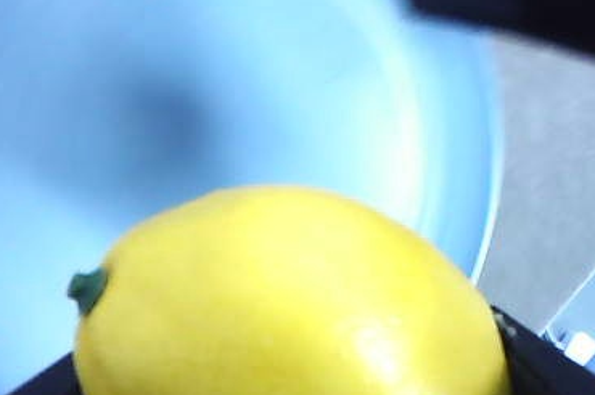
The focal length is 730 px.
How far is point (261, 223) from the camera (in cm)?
9.6
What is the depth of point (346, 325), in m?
0.089
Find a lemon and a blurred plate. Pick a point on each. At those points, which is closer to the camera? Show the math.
Lemon: pixel (296, 376), depth ≈ 8.6 cm
Blurred plate: pixel (188, 90), depth ≈ 25.0 cm
Comparison: 8.6 < 25.0
Closer: lemon
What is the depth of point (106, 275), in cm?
9.9
